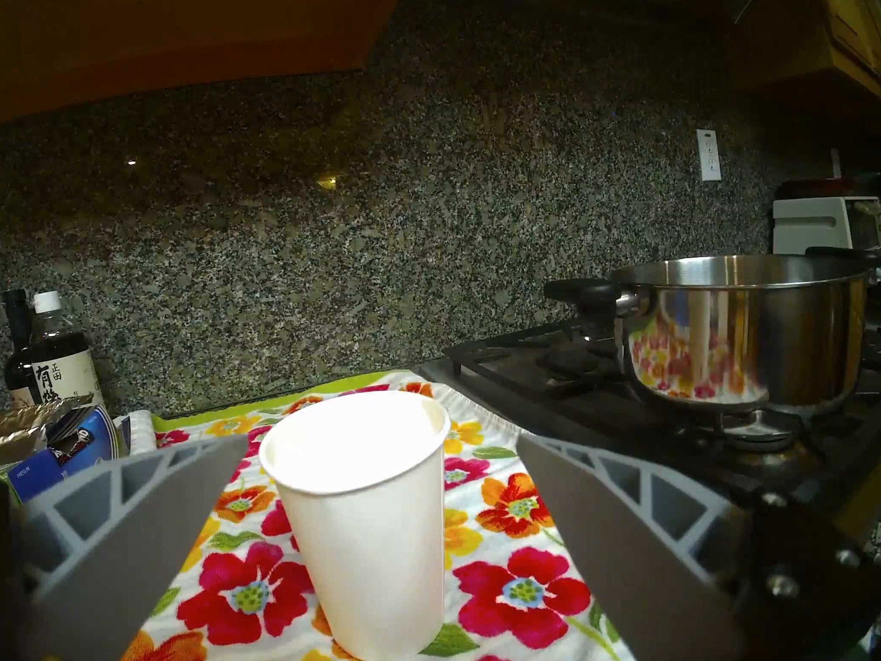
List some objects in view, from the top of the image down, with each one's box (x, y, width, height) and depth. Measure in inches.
white wall outlet: [696, 129, 25, 52], 31.3 in
dark glass bottle: [2, 289, 38, 120], 17.5 in
soy sauce bottle: [29, 291, 74, 115], 16.9 in

